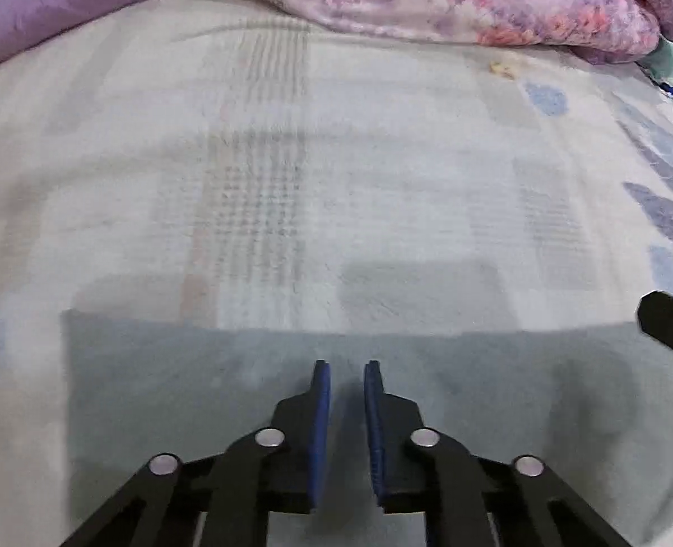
(1) please estimate depth for the surface at x=378, y=207
Tell me briefly.
Solution: Estimated at 22.4 cm.
(2) Is the gap between the camera and the surface at x=516, y=35 smaller than 20 cm? Return a boolean.
Solution: false
(3) How much distance separates the camera from the surface at x=637, y=222? Answer in a sentence.
Solution: That's 24.4 cm.
